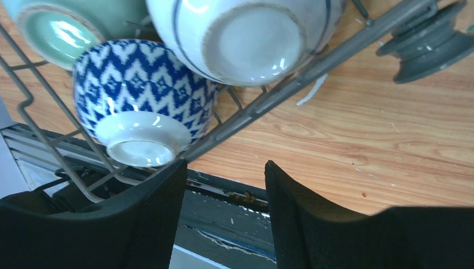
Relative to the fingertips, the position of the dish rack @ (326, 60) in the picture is higher.
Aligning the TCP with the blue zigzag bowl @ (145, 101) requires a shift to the left.
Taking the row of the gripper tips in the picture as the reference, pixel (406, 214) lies below it.
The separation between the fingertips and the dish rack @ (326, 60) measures 0.08 m.
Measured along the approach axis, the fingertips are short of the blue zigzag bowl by 0.03 m.
